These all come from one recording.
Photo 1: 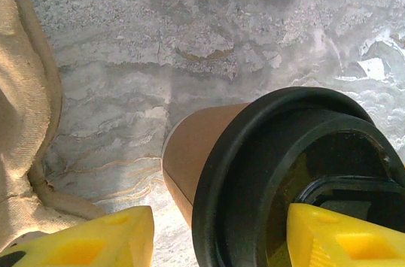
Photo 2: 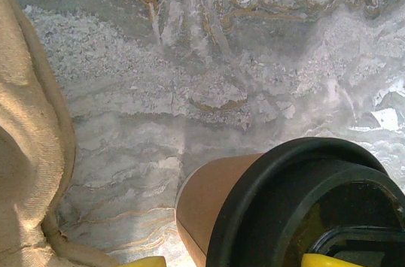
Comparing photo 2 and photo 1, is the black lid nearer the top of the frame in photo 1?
yes
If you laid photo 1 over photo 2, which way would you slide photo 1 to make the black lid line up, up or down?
down
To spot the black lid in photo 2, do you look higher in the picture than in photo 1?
no
